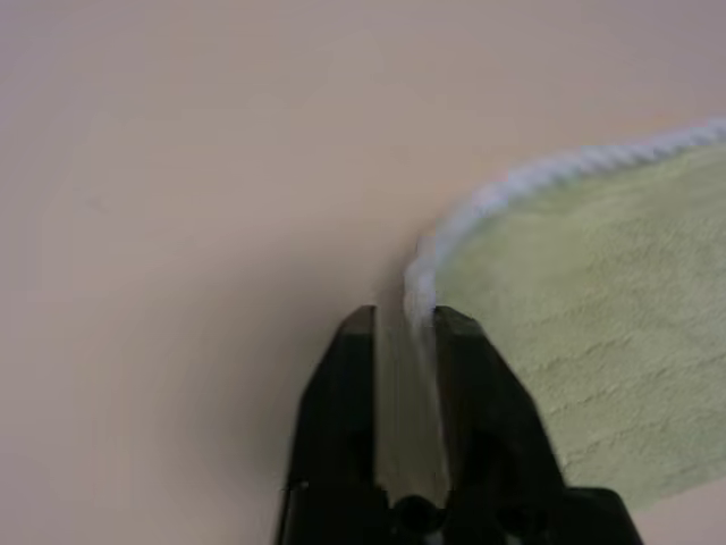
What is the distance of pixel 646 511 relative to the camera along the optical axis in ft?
0.463

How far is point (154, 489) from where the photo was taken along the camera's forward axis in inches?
5.78

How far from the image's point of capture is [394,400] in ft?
0.451

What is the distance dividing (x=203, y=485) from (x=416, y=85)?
0.627ft

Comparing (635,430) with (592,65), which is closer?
(635,430)

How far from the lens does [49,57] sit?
227 millimetres

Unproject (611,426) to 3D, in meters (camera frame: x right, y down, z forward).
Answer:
(0.084, 0.051, 0.149)

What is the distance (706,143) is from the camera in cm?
19.0

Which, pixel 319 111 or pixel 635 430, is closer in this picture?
pixel 635 430

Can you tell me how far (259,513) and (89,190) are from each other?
15.2cm

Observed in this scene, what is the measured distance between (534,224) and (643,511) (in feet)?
0.337

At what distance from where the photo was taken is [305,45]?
8.93 inches

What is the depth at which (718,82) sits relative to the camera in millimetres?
212

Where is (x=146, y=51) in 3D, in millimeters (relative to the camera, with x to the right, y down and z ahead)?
(-110, -114, 227)

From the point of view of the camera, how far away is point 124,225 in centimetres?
18.7

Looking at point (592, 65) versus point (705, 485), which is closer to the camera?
point (705, 485)

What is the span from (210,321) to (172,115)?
4.20 inches

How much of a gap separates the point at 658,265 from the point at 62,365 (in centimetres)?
22.6

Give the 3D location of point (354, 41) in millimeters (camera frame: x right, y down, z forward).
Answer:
(-4, -119, 228)

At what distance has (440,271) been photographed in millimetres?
144
